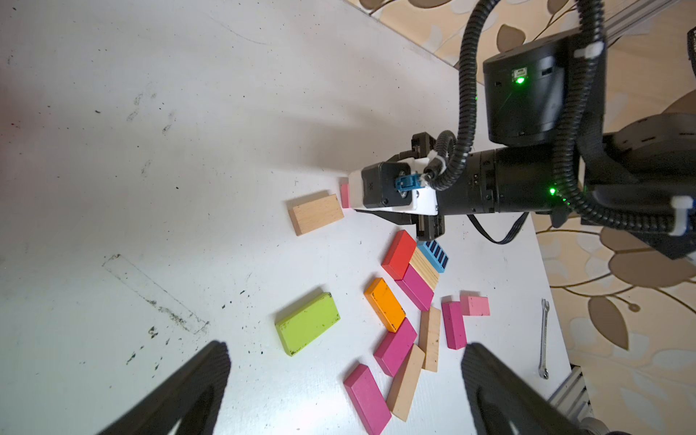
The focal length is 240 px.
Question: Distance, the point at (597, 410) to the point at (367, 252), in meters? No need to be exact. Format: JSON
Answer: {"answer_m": 0.74}

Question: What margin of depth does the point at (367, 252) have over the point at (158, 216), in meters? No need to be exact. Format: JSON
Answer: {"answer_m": 0.11}

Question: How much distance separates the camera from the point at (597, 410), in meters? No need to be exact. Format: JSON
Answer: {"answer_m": 0.58}

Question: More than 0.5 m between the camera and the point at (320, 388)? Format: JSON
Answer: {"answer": false}

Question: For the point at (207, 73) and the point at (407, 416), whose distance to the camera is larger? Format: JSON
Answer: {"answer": "point at (407, 416)"}

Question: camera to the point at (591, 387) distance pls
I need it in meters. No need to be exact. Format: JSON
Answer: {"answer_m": 0.59}

